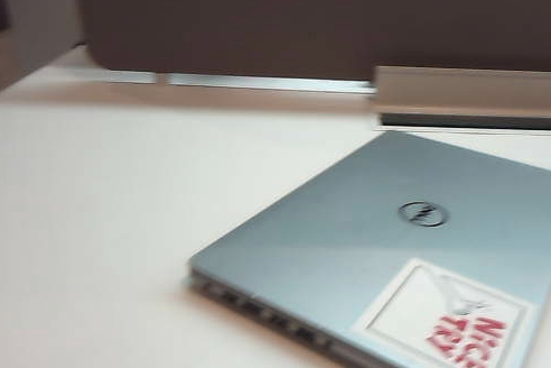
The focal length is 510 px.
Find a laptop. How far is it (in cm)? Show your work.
Location: (408, 264)
Opposite edges: (270, 207), (542, 308)
Size in the image = sqrt((542 - 270)^2 + (308 - 207)^2) = 290 px
Actual size ≈ 22.4 cm
Depth = focal length * actual size / size in the image = 510 * 22.4 / 290 = 39.4 cm
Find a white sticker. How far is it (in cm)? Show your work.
Location: (455, 323)
Opposite edges: (380, 293), (511, 347)
Size in the image = sqrt((511 - 380)^2 + (347 - 293)^2) = 142 px
Actual size ≈ 8.6 cm
Depth = focal length * actual size / size in the image = 510 * 8.6 / 142 = 30.9 cm
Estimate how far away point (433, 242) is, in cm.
39.8
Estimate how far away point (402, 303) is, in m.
0.33
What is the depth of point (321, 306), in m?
0.33
